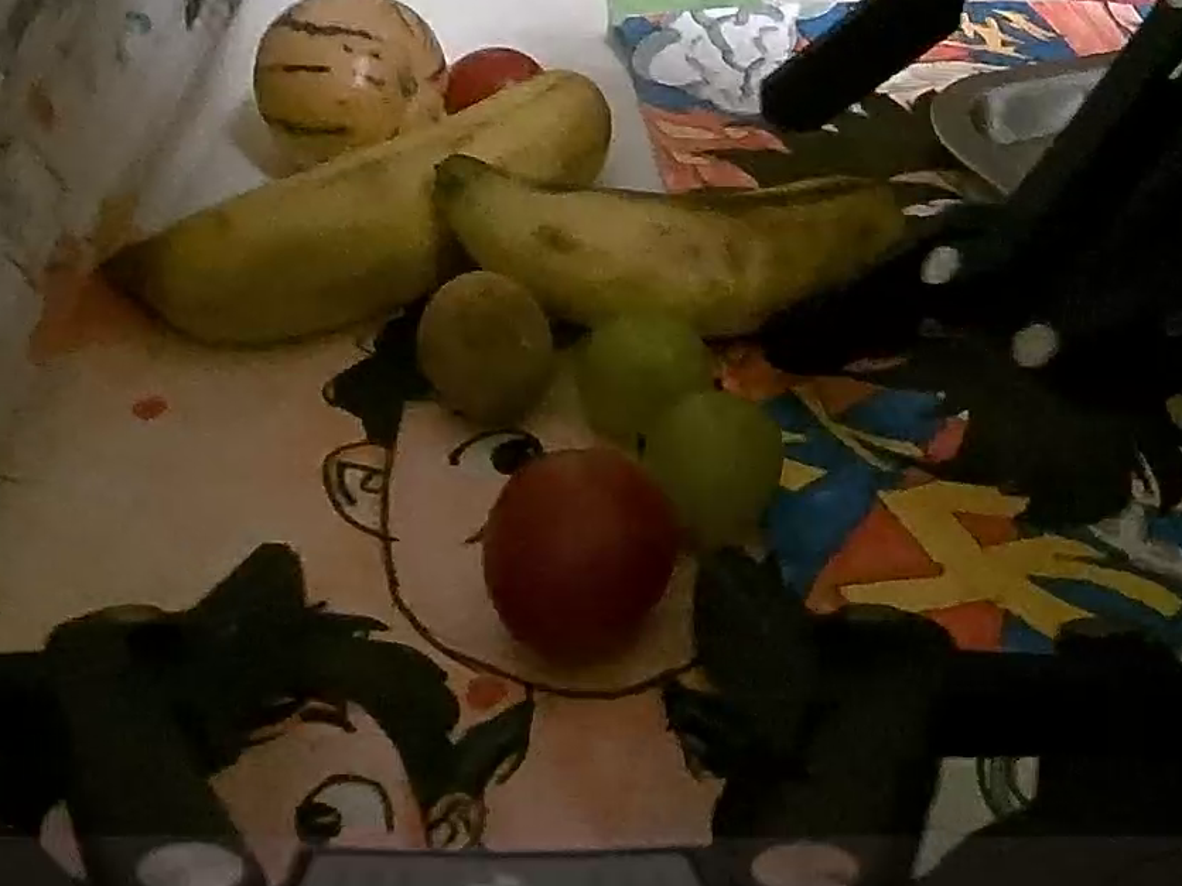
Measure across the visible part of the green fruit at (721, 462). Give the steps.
Actual size ≈ 2.6 cm
Edge pixels: (680, 398), (761, 526)
Apparent size = √((761 − 680)² + (526 − 398)²) = 151 px
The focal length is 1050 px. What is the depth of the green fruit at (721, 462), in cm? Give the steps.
Distance = focal length × actual size ÷ apparent size = 1050 × 2.6 ÷ 151 = 18.1 cm
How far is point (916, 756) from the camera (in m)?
0.07
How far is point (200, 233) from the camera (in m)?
0.21
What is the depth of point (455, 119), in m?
0.24
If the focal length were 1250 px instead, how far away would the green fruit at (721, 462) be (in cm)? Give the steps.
Distance = focal length × actual size ÷ apparent size = 1250 × 2.6 ÷ 151 = 21.5 cm
